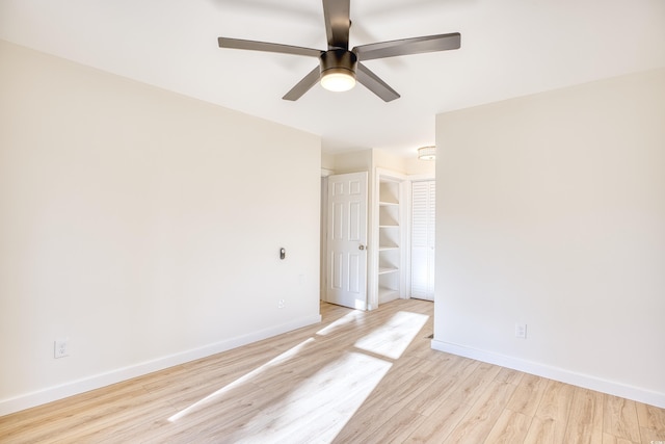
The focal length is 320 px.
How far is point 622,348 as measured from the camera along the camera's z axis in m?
2.41

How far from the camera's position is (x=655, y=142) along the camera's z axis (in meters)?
2.32

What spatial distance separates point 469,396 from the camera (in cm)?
241

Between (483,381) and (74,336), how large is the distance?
3198 millimetres

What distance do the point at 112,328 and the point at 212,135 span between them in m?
1.87

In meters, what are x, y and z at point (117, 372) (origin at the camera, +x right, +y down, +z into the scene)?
(-1.70, 1.19, 2.53)

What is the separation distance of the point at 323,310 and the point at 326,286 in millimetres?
562

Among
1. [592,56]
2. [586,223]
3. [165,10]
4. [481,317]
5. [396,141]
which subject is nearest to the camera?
[165,10]

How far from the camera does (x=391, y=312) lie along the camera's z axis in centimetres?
464

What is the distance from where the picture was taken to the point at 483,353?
303cm

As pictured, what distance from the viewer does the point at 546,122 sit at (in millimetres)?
2732

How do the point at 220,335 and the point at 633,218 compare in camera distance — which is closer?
the point at 633,218

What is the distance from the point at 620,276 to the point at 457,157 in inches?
63.6

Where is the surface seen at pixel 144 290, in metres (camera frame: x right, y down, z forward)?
(-1.58, 0.58, 2.68)

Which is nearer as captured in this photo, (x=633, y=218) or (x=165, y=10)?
(x=165, y=10)

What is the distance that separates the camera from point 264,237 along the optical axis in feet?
11.8

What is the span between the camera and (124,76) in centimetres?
256

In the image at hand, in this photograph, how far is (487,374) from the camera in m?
2.76

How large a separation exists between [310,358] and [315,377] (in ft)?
1.30

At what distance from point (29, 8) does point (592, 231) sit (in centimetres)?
405

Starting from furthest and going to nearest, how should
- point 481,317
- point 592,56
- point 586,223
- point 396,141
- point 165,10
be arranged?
1. point 396,141
2. point 481,317
3. point 586,223
4. point 592,56
5. point 165,10

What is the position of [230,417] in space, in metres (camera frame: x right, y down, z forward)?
(-0.68, 1.29, 2.12)

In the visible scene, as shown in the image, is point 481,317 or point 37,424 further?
point 481,317
